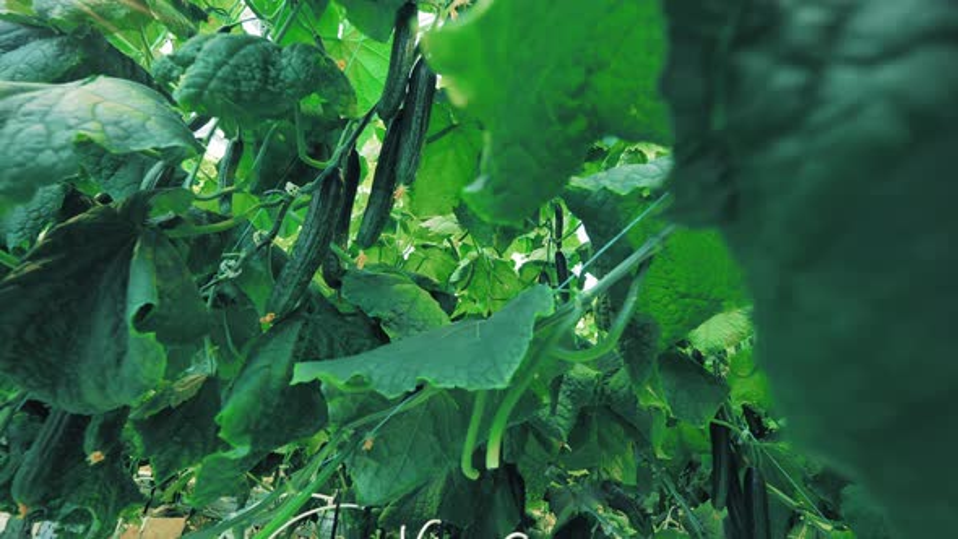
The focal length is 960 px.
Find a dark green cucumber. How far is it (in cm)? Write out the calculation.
Pixel: (309, 245)
Opposite edges: (278, 315), (340, 171)
Size in the image = √((340 − 278)² + (315 − 171)²) = 157 px
Physical size ≈ 16.8 cm
Distance from the camera = focal length × physical size ÷ size in the image = 960 × 16.8 ÷ 157 = 102.7 cm
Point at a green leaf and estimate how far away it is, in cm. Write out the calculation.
Pixel: (445, 354)
Opposite edges: (293, 380), (549, 312)
Size in the image = √((549 − 293)² + (380 − 312)²) = 265 px
Physical size ≈ 21.8 cm
Distance from the camera = focal length × physical size ÷ size in the image = 960 × 21.8 ÷ 265 = 79.0 cm
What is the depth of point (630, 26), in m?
0.621
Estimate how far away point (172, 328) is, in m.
0.934
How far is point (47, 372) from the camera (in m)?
0.890
